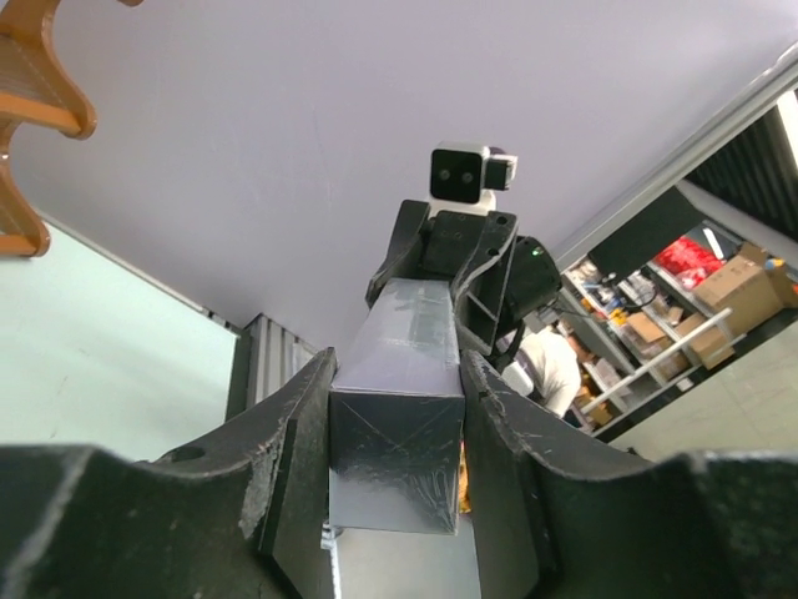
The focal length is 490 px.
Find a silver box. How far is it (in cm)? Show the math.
Position in the image: (397, 402)
Endpoints: (330, 402), (463, 408)
Size in the image = √((463 − 330)² + (408 − 402)²) = 133 px
Real size ≈ 3.4 cm
Distance = focal length × real size / size in the image = 490 × 3.4 / 133 = 12.5 cm
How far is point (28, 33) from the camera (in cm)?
48.3
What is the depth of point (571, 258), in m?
0.839
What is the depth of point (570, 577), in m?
0.064
